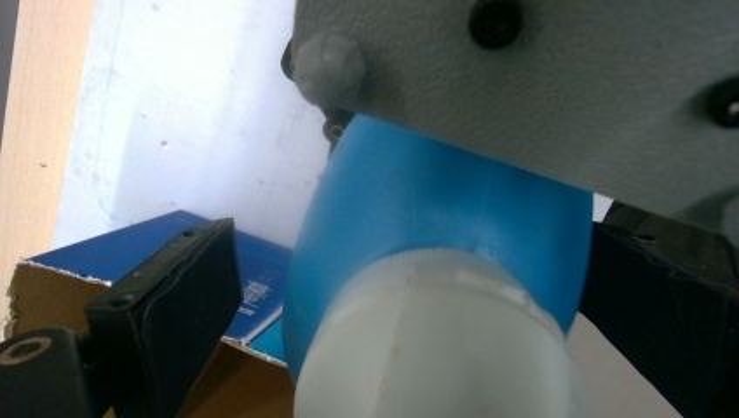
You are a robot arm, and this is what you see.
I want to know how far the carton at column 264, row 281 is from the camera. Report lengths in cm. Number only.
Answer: 29.7
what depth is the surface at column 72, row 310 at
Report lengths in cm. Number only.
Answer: 27.9
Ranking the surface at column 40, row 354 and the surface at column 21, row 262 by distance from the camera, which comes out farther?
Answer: surface at column 21, row 262
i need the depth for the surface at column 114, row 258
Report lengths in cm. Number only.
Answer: 25.4
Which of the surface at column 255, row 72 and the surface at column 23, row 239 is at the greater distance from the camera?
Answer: surface at column 23, row 239
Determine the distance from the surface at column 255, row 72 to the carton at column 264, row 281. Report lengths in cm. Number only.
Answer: 18.9
